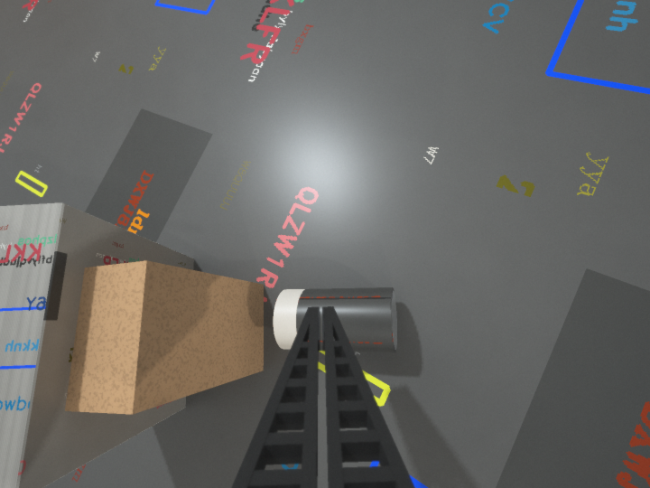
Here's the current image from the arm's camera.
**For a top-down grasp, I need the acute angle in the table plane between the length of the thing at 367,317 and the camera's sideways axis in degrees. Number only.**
0

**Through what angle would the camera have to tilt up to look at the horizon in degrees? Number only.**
69

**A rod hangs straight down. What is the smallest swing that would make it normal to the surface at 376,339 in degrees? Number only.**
34

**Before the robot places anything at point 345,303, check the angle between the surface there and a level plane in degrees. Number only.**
29

